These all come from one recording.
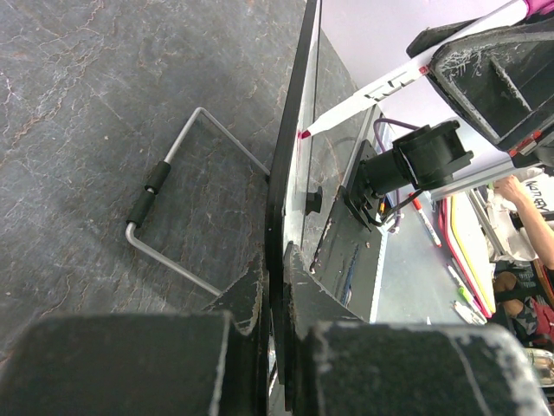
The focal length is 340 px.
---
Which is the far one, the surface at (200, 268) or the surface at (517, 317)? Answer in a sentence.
Of the surface at (200, 268) and the surface at (517, 317), the one with the larger depth is the surface at (517, 317).
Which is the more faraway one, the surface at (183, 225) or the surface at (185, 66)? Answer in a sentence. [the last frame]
Between the surface at (183, 225) and the surface at (185, 66), the more distant from the lens is the surface at (185, 66).
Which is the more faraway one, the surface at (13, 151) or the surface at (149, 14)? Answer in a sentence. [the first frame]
Between the surface at (13, 151) and the surface at (149, 14), the greater distance from the camera belongs to the surface at (149, 14).
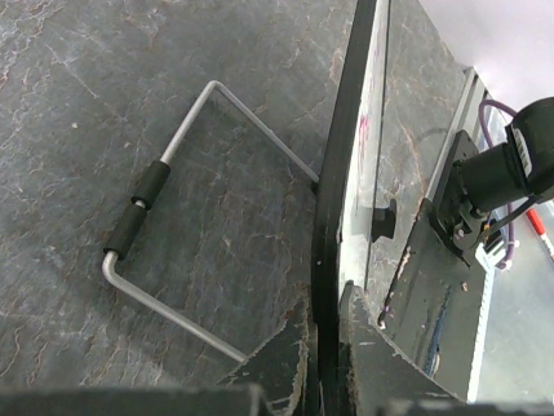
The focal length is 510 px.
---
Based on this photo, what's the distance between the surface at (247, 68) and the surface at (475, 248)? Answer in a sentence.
From the surface at (247, 68) to the surface at (475, 248) it is 30.7 cm.
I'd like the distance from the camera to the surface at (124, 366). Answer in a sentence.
Along the camera's viewing axis, the surface at (124, 366) is 22.4 cm out.
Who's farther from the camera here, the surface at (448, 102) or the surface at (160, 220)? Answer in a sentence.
Of the surface at (448, 102) and the surface at (160, 220), the camera is farther from the surface at (448, 102).
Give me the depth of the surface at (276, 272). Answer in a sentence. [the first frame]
The distance between the lens and the surface at (276, 272) is 11.0 cm.
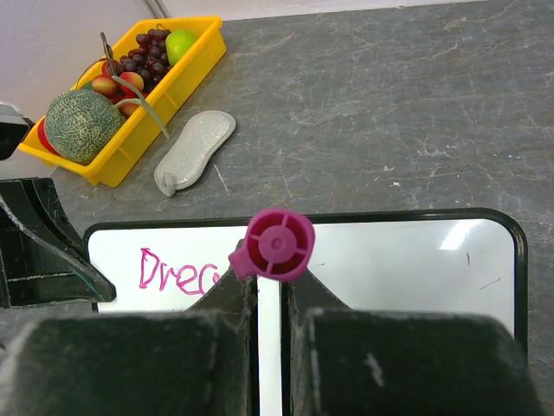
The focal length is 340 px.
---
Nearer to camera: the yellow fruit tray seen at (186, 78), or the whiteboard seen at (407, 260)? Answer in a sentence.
The yellow fruit tray seen at (186, 78) and the whiteboard seen at (407, 260) differ in depth, and the closer of them is the whiteboard.
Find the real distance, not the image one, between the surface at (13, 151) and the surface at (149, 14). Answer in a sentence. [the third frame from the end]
The real-world distance between the surface at (13, 151) and the surface at (149, 14) is approximately 19.5 cm.
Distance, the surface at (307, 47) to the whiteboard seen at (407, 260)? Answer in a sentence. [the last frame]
Taking depth into account, the surface at (307, 47) and the whiteboard seen at (407, 260) are 49.5 cm apart.
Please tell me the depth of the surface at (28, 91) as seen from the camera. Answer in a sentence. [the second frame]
In camera coordinates, the surface at (28, 91) has a depth of 24.5 cm.
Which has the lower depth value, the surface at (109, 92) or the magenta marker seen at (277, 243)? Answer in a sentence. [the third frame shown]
Between the surface at (109, 92) and the magenta marker seen at (277, 243), the one that comes first in depth is the magenta marker seen at (277, 243).
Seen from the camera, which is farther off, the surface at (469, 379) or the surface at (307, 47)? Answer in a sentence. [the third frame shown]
Comparing the surface at (307, 47) and the surface at (469, 379), the more distant object is the surface at (307, 47).
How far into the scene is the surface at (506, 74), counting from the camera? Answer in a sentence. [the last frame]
The range from the camera to the surface at (506, 74) is 40.9 cm.
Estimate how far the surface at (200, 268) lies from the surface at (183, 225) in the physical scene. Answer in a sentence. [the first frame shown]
distance from the surface at (183, 225) to the surface at (200, 268) is roughly 3.6 cm
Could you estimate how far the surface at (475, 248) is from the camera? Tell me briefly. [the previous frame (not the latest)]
The surface at (475, 248) is at a depth of 51.3 cm.
